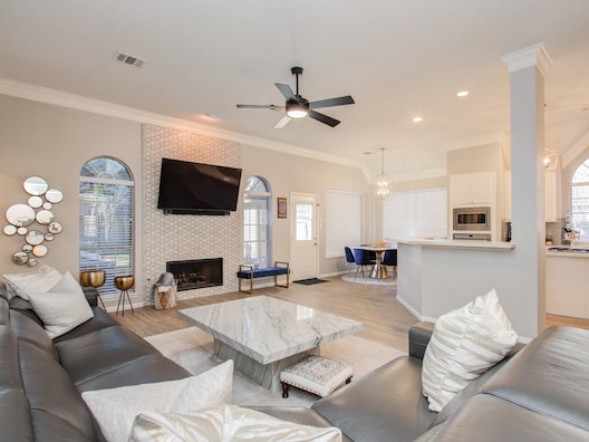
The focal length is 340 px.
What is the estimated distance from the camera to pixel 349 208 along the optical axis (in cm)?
890

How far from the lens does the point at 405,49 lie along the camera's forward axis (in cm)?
325

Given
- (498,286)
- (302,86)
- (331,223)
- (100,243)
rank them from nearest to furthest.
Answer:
1. (498,286)
2. (302,86)
3. (100,243)
4. (331,223)

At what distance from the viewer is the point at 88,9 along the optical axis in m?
2.74

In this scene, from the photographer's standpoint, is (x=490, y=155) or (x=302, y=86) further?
(x=490, y=155)

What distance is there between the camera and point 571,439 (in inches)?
25.7

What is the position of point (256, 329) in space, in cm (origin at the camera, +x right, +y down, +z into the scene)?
(-31, 89, 279)

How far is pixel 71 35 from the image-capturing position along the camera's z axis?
10.2 feet

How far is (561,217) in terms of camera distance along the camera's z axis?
6317 mm

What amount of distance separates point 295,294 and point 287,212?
6.18 feet

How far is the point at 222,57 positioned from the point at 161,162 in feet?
8.39

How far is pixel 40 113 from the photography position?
4.47 metres

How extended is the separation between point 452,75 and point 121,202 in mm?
4888

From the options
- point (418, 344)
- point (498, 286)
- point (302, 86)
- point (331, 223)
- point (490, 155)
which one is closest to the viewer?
point (418, 344)

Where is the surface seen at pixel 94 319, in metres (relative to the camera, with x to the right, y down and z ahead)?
(-1.71, 0.84, 2.95)

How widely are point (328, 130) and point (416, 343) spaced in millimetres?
4611

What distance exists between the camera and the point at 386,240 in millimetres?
9230

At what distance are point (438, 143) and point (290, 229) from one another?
3.63 meters

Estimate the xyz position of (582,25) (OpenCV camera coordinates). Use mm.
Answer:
(2496, -1693, 2809)

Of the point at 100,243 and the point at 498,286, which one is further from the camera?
the point at 100,243

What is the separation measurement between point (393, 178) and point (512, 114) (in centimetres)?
559

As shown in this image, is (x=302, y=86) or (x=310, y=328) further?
(x=302, y=86)

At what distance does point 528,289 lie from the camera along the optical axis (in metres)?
3.27
